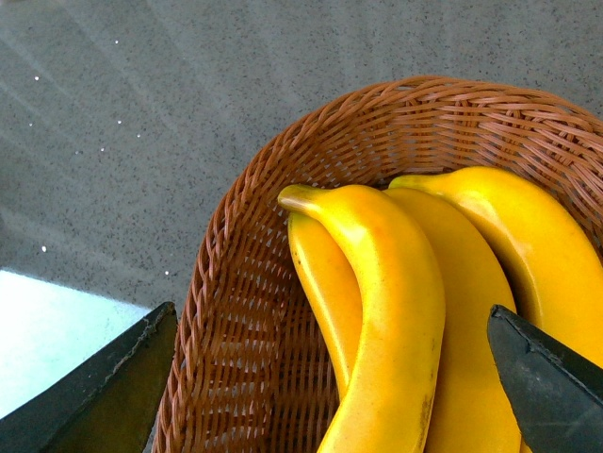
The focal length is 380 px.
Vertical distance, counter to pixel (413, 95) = 7.0cm.
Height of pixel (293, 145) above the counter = 6.5cm.
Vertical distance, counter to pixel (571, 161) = 5.6cm.
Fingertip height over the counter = 14.2cm.
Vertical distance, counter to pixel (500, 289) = 5.3cm.
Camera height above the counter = 24.3cm.
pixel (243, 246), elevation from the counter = 5.3cm.
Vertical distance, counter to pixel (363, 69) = 0.0cm.
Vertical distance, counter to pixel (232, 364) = 4.0cm.
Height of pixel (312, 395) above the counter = 1.5cm.
